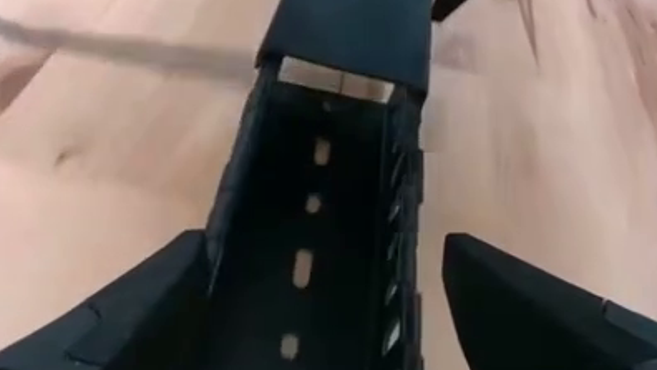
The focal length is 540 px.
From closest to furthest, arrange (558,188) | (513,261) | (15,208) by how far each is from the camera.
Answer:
(513,261) → (15,208) → (558,188)

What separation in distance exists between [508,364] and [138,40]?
7.58 inches

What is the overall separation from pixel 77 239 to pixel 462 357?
0.12 m

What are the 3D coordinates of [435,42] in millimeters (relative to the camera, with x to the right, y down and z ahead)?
(50, -68, 257)

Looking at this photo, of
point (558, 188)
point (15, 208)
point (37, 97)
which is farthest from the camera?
point (558, 188)

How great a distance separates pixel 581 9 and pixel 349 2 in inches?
7.54

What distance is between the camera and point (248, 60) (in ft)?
0.73

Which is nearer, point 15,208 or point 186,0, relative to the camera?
point 15,208

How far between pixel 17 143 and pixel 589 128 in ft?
0.75

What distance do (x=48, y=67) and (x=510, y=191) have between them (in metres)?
0.18

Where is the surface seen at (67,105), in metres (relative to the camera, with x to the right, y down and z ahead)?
(-0.097, -0.029, 0.190)

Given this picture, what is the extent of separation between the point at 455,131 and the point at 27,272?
0.16 meters

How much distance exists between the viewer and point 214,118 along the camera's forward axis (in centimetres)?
20.0

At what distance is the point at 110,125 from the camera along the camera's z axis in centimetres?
18.8

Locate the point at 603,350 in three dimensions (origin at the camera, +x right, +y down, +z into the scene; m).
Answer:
(0.032, 0.019, 0.066)

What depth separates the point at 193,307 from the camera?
9.2 centimetres

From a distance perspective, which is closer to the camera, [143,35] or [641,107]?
[143,35]

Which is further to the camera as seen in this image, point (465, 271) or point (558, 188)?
point (558, 188)

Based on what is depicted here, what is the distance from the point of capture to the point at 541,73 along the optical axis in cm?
25.8

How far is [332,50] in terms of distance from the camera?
155mm

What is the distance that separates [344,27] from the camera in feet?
0.53

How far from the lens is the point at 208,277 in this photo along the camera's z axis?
105mm

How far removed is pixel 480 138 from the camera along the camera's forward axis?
0.22 meters
